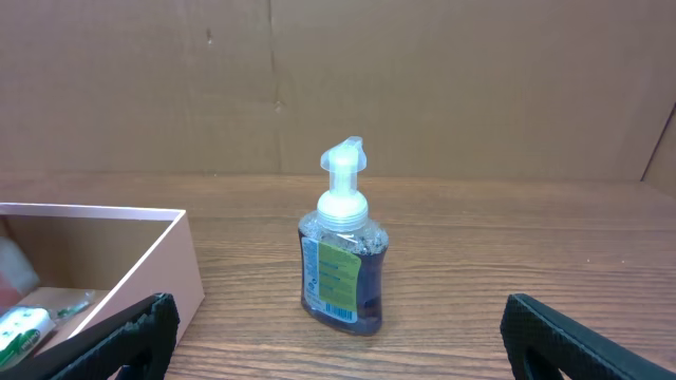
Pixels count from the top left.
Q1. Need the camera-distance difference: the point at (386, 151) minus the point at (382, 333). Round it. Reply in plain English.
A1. With the point at (382, 333) set to zero depth, the point at (386, 151) sits at 12 inches.

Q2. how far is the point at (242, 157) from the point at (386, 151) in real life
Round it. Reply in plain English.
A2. The vector from the point at (386, 151) to the point at (242, 157) has a length of 10 inches.

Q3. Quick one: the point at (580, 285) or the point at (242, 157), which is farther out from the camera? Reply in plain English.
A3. For the point at (242, 157) versus the point at (580, 285), the deeper object is the point at (242, 157).

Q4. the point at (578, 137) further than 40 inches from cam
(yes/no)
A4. no

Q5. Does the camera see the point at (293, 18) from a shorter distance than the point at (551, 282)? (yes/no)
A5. no

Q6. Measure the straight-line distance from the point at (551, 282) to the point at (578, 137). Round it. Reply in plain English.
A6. The real-world distance between the point at (551, 282) and the point at (578, 137) is approximately 14 inches.

